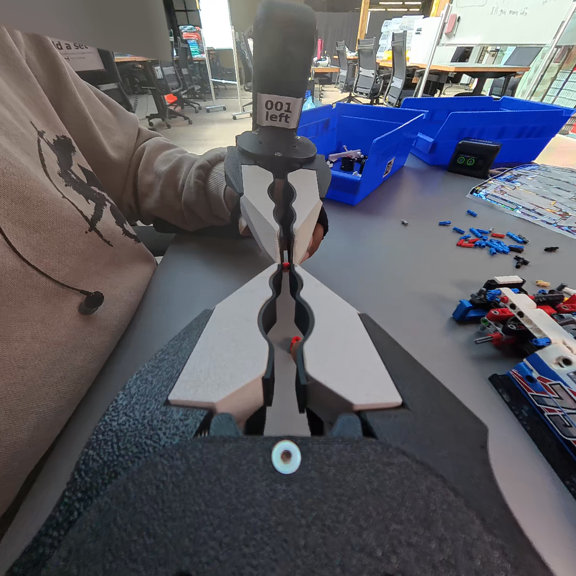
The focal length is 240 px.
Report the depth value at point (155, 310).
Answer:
9.9in.
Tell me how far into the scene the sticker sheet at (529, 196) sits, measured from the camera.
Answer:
15.7in.
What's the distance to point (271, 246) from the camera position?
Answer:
6.2in.
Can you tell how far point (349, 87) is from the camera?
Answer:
176.0in.
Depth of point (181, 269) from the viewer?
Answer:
11.7in.
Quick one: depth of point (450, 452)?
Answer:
2.1in.
